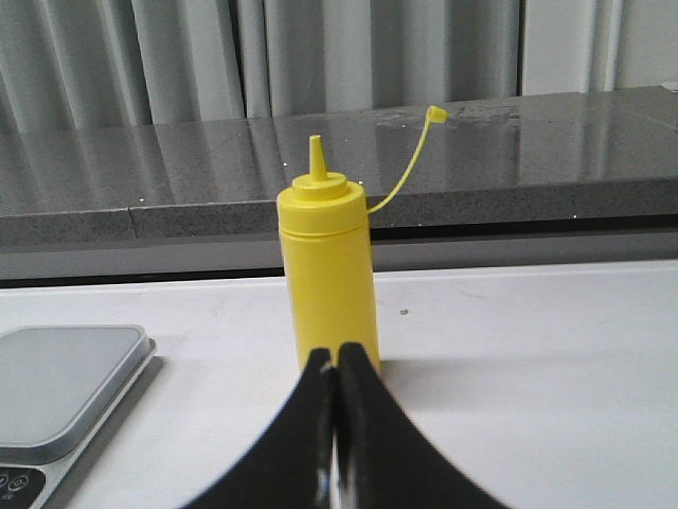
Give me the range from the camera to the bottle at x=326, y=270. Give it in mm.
343 mm
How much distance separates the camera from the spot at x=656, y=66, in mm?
1066 mm
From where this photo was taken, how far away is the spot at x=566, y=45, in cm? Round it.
106 cm
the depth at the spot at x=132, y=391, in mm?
440 mm
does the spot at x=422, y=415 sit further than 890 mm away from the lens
nope
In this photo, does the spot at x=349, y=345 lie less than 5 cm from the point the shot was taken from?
nope
